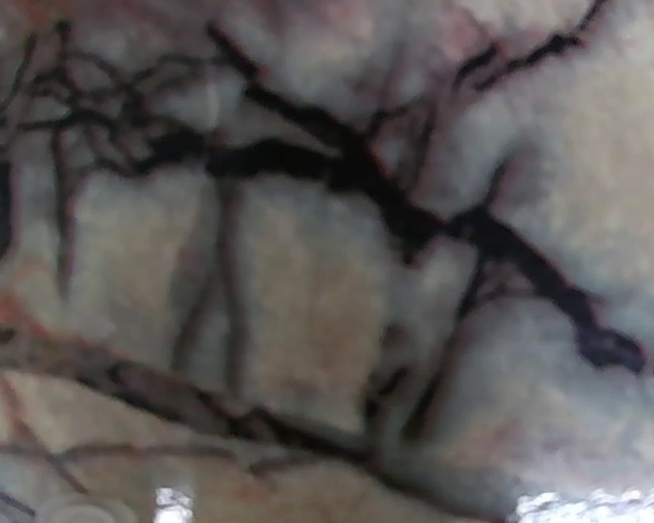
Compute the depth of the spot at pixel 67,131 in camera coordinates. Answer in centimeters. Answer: Close to 8.2 cm.
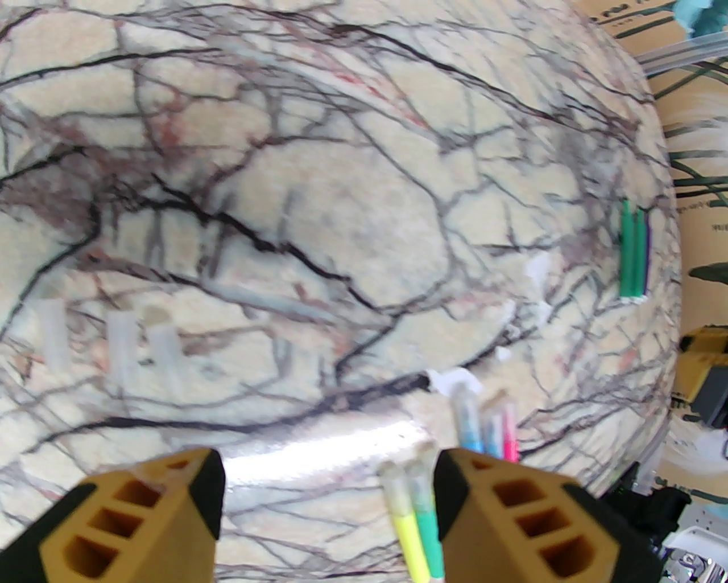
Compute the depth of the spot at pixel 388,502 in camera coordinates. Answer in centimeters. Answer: Close to 21.6 cm.
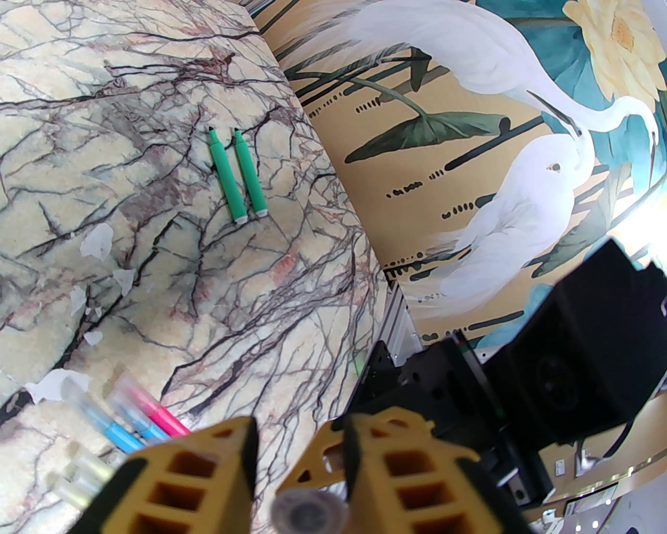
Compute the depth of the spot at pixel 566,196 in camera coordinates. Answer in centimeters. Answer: Close to 55.4 cm.
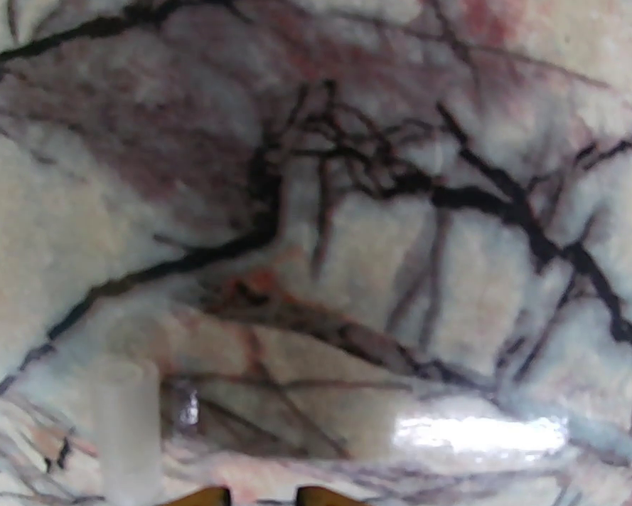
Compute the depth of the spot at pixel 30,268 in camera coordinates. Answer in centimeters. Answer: Close to 9.2 cm.
